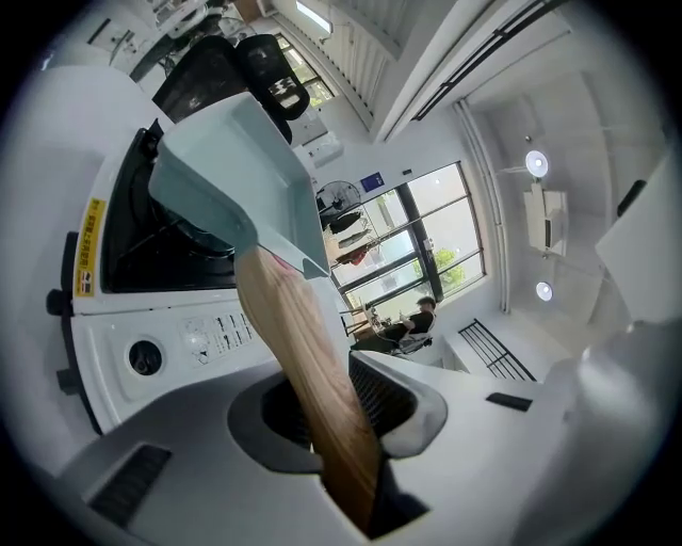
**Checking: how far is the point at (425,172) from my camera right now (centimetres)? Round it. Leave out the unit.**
289

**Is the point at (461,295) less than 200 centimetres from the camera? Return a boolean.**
false

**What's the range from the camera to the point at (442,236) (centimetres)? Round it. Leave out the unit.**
359

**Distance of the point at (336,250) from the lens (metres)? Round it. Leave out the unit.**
3.52

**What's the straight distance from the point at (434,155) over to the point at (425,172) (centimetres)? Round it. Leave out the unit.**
48

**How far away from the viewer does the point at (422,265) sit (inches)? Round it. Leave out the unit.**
150

